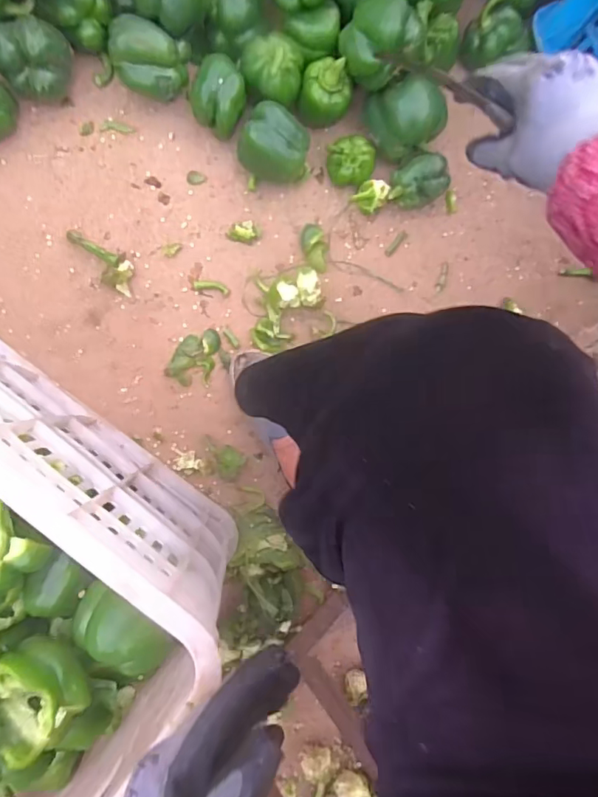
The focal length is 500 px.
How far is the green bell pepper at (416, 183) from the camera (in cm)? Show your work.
Opposite edges: (390, 180), (450, 180)
Physical size: about 7.4 cm
Size in pixels = 450 - 390 = 60 px
Distance from the camera = focal length * physical size / size in pixels = 500 * 7.4 / 60 = 61.7 cm
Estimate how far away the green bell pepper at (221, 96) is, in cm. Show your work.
Opposite edges: (218, 53), (218, 139)
Physical size: about 9.7 cm
Size in pixels = 139 - 53 = 86 px
Distance from the camera = focal length * physical size / size in pixels = 500 * 9.7 / 86 = 56.4 cm
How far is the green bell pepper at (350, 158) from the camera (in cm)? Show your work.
Opposite edges: (356, 134), (356, 188)
Physical size: about 6.6 cm
Size in pixels = 188 - 134 = 54 px
Distance from the camera = focal length * physical size / size in pixels = 500 * 6.6 / 54 = 61.1 cm
